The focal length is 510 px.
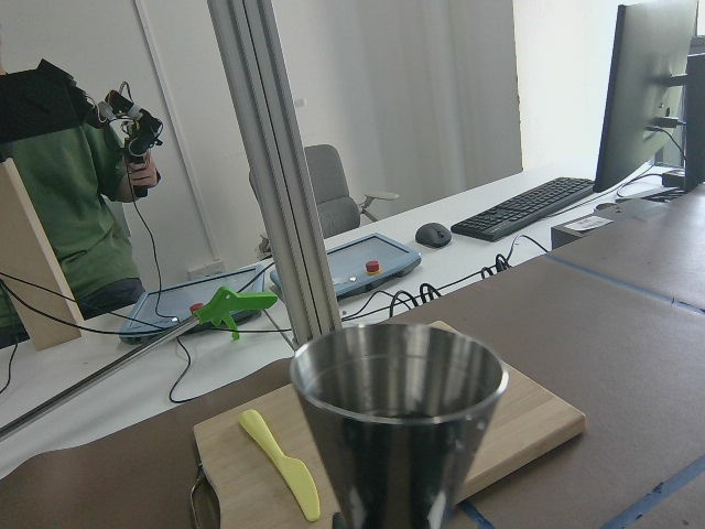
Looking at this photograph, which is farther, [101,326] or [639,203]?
[101,326]

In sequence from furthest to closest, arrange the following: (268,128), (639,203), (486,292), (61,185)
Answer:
(61,185) → (639,203) → (486,292) → (268,128)

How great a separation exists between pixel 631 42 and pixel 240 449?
871 millimetres

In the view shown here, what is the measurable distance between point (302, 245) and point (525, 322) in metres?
0.303

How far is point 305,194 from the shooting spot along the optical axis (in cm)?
60.0

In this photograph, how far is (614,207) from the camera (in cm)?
106.2

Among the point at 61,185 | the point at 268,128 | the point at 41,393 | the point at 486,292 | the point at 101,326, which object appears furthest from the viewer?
the point at 61,185

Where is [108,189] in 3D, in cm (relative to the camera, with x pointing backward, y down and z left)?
(-150.2, -23.0, 71.7)

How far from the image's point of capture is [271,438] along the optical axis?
511 millimetres

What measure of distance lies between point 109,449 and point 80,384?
268 millimetres

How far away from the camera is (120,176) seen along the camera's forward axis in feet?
4.912

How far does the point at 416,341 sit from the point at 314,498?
0.278 m

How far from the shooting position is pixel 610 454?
443 mm

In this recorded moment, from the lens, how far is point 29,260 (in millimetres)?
1048

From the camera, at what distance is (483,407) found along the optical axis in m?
0.171

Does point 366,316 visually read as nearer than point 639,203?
Yes

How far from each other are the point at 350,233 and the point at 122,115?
0.616 m

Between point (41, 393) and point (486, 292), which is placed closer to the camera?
point (486, 292)

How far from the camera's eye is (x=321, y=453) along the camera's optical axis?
0.190 meters

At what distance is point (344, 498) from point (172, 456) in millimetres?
425

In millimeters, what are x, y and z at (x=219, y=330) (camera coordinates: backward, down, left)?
(-1025, 125, 266)

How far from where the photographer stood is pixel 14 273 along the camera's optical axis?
1043 mm

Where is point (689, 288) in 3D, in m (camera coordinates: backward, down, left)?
(-0.661, 0.027, -0.435)
